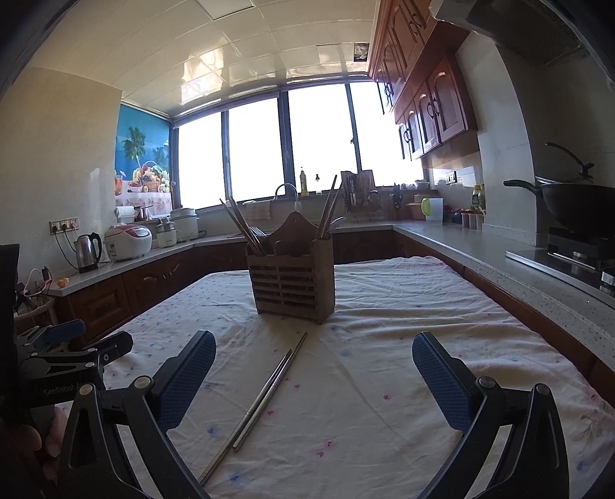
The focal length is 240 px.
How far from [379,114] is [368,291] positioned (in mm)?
2090

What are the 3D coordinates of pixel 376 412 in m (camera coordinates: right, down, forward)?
(0.060, 0.138, 0.184)

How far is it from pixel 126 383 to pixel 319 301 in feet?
1.069

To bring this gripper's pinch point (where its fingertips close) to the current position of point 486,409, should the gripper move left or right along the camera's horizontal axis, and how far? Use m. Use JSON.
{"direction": "right", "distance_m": 0.053}

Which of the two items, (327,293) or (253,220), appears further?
(253,220)

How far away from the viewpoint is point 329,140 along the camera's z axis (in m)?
2.005

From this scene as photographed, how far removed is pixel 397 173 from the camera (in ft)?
6.387

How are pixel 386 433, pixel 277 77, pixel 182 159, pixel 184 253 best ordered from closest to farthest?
pixel 386 433 < pixel 184 253 < pixel 277 77 < pixel 182 159

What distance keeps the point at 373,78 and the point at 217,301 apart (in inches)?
91.90

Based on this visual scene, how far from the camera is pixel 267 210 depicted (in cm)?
200.7

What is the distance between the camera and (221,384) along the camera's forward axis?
0.237 metres

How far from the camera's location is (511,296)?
1.026ft

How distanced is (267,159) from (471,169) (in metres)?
1.781

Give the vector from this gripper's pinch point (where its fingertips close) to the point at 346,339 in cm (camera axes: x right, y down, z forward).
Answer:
(4.6, 7.1, 19.4)

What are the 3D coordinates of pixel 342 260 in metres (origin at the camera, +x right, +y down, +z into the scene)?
(0.190, -0.023, 1.495)

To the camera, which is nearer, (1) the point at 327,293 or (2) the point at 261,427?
(2) the point at 261,427

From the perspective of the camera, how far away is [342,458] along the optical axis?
13.8 cm

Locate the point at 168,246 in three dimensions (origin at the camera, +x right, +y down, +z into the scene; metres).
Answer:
(-1.101, -0.132, 1.578)

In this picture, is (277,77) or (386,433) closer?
(386,433)

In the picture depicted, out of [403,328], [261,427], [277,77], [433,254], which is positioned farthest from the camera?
[277,77]

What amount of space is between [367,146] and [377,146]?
0.297 feet

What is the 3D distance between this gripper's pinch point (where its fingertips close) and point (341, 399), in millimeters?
130

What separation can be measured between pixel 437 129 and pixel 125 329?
1.503 metres

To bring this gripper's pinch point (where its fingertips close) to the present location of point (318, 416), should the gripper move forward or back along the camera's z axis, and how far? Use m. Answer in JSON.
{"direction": "forward", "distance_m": 0.060}

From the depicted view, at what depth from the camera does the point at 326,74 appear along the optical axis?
1761 mm

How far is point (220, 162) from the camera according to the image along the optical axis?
85.24 inches

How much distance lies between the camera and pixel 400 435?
150 millimetres
